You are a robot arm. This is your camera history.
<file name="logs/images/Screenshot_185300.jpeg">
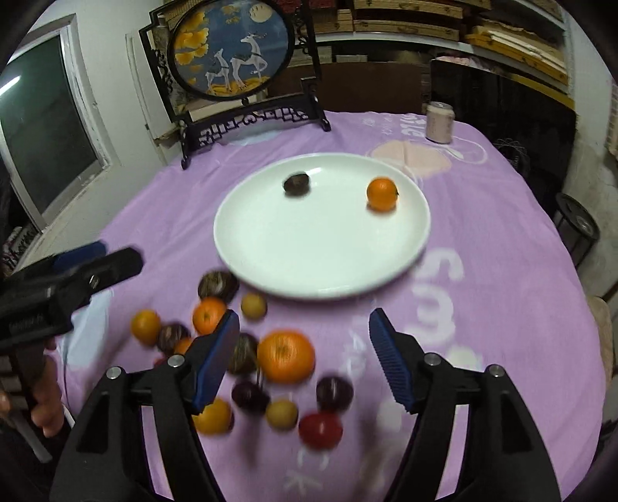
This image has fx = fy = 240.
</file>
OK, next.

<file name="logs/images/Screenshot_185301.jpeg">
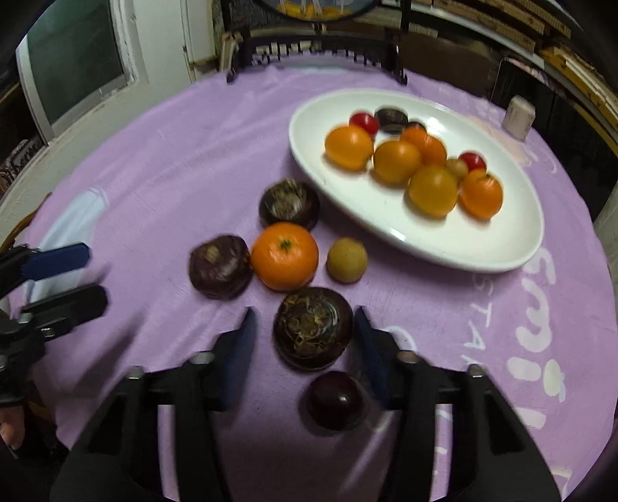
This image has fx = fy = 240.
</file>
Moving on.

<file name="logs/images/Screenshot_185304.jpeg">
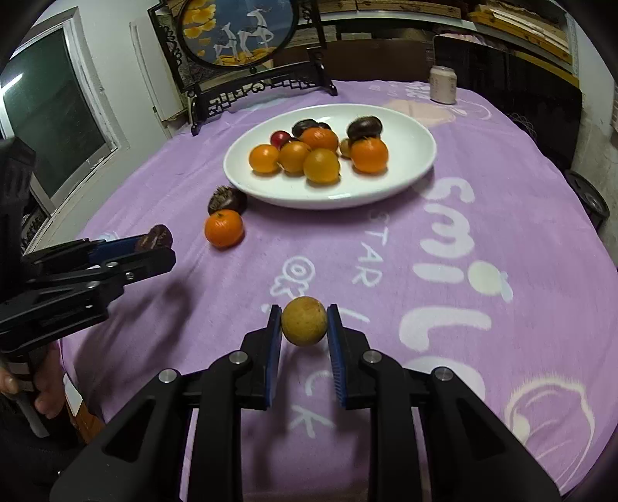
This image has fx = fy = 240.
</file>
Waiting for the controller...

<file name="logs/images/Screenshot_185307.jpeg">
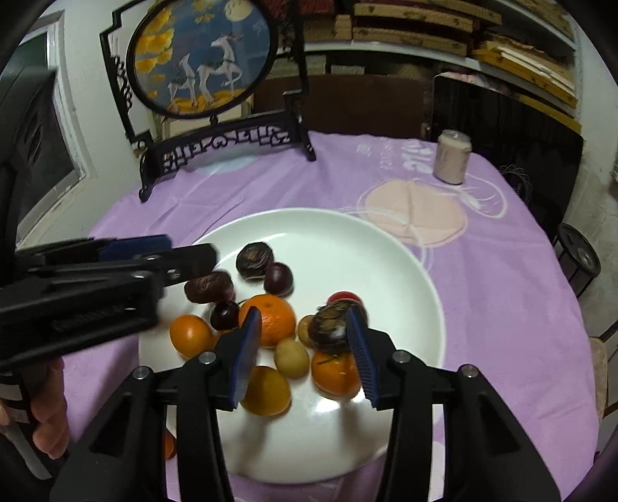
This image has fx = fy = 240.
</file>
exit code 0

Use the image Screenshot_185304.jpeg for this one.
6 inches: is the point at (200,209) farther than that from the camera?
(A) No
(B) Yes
B

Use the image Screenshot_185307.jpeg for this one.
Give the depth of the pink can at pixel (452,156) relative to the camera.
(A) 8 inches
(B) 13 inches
B

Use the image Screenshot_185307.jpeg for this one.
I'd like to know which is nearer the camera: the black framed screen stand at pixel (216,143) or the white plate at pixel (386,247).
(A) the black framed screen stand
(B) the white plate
B

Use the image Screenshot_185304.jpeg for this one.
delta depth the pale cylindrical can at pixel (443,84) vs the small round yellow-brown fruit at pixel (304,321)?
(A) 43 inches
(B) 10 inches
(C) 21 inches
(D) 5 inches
B

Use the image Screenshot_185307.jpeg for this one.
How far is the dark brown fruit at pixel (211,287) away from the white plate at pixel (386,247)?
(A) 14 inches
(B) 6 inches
B

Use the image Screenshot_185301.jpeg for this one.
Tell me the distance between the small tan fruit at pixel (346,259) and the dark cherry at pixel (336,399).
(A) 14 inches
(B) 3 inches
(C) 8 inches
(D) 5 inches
B

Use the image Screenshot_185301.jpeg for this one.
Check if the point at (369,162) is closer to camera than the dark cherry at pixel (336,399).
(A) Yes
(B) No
B

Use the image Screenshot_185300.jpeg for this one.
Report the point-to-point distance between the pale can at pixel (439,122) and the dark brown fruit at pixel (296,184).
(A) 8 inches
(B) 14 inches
B

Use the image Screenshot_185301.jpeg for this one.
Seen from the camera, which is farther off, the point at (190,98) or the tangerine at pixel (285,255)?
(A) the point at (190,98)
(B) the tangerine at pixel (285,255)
A

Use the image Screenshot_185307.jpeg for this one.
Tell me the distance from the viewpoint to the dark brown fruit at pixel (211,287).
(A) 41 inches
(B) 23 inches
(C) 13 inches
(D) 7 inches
D

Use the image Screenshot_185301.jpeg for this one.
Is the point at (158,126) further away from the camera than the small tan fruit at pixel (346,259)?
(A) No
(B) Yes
B

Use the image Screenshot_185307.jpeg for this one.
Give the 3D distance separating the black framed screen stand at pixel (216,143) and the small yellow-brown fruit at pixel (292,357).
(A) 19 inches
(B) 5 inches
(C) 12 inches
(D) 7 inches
A

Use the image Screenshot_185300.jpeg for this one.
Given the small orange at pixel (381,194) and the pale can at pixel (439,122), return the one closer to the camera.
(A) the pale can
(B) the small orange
B

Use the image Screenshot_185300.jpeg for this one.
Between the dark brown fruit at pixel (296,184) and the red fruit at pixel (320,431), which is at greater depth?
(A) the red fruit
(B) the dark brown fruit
B

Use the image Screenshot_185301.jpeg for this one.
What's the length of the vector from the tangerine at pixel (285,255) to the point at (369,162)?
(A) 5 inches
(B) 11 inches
A

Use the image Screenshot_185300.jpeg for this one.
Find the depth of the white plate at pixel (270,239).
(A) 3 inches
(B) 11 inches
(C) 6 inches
B

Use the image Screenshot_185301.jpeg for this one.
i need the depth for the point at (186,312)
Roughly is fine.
5 inches

